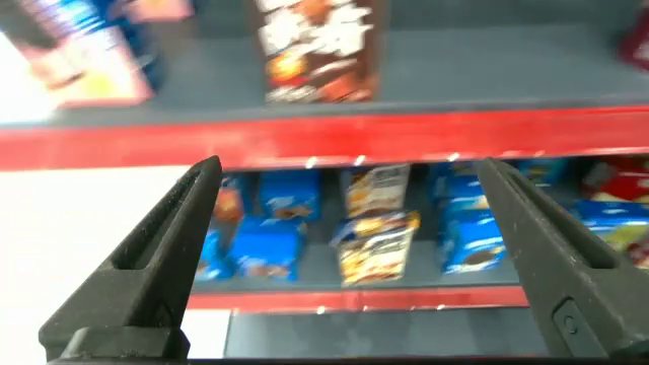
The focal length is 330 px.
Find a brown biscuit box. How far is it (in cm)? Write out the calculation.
Position in the image: (316, 33)
Opposite edges: (261, 51), (376, 51)
Apparent size = 376 − 261 = 115 px
Real size ≈ 7.2 cm
Distance = focal length × real size ÷ apparent size = 330 × 7.2 ÷ 115 = 20.7 cm
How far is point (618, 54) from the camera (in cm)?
29.7
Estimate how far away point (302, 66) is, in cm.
21.2
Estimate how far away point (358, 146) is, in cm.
23.4
